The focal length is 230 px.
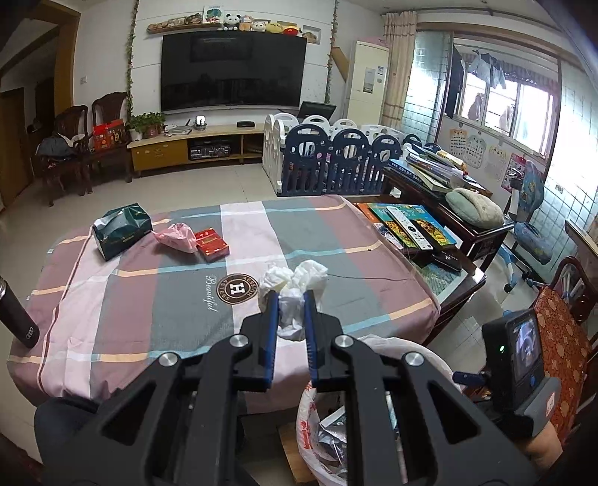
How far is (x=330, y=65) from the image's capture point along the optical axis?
91.29 inches

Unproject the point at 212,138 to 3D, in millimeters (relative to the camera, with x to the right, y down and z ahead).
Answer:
(-806, -1061, 2140)

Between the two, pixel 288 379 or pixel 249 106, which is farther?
pixel 249 106

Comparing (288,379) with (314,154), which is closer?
(288,379)

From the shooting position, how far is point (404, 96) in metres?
2.25

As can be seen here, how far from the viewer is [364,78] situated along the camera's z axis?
2.15m

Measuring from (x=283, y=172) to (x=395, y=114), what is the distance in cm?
197.1

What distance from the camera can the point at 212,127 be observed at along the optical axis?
89.25 inches

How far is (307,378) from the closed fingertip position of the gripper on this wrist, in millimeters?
257

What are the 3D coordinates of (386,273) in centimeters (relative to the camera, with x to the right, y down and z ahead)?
(22.3, 7.7, 49.4)

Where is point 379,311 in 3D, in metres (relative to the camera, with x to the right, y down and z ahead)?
(0.173, 0.138, 0.405)

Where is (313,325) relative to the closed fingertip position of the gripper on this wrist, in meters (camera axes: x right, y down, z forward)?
(0.010, 0.000, -0.042)

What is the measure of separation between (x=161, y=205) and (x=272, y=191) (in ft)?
3.07

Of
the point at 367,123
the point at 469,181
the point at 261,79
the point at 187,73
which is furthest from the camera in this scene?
the point at 367,123

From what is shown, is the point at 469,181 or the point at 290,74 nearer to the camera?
the point at 469,181

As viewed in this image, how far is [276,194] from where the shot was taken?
1.86m

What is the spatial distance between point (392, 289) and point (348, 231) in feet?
0.73

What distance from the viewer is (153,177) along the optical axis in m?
2.05

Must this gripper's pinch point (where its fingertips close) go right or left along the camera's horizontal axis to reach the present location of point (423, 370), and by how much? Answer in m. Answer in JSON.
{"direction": "right", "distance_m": 0.042}

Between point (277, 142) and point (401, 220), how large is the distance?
135.5cm

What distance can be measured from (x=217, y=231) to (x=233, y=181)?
1.61 meters

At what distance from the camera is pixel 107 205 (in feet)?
5.19

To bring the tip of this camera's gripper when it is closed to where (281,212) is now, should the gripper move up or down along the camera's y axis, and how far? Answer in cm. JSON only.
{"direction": "up", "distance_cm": 11.5}

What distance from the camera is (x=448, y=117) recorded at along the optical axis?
8.461 feet

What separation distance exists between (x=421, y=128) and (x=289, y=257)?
289.5cm

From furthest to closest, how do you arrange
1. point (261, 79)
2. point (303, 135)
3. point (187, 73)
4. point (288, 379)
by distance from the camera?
1. point (261, 79)
2. point (187, 73)
3. point (303, 135)
4. point (288, 379)

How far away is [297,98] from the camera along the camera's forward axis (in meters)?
2.46
